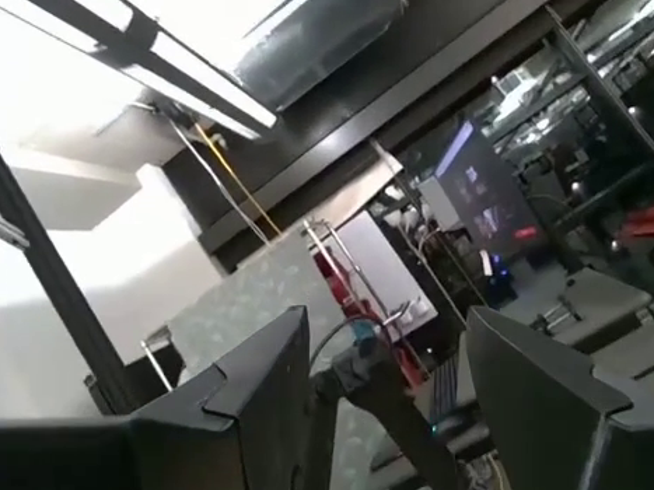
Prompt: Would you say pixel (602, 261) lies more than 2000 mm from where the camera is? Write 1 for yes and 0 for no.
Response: 1

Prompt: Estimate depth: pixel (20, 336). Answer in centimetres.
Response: Depth: 273.3 cm.

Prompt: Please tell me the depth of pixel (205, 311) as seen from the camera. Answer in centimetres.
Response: Looks like 246.6 cm.

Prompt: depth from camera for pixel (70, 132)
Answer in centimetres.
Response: Depth: 301.9 cm.

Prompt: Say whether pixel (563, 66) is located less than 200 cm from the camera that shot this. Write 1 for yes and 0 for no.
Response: 0

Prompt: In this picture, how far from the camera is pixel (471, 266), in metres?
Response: 3.394 m.

